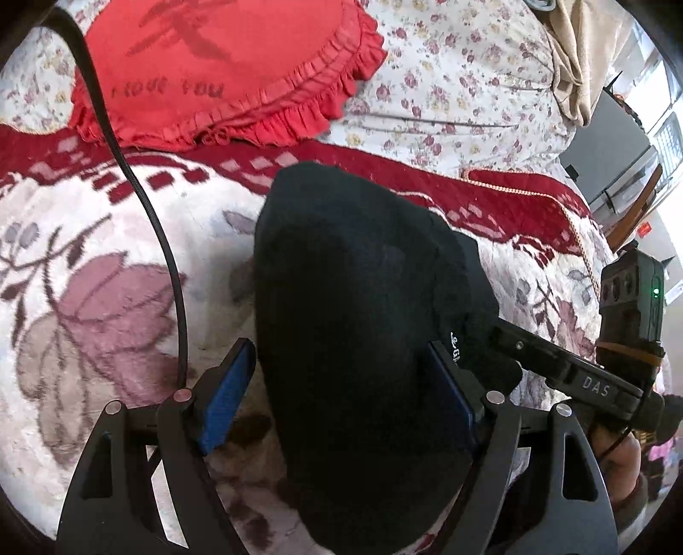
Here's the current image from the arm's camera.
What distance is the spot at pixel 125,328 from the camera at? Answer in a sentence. It's roughly 10.8 cm from the lens.
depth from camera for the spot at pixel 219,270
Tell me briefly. Around 15.1 cm.
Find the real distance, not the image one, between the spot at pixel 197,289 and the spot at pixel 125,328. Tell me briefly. Roughly 5.1 cm in a straight line.
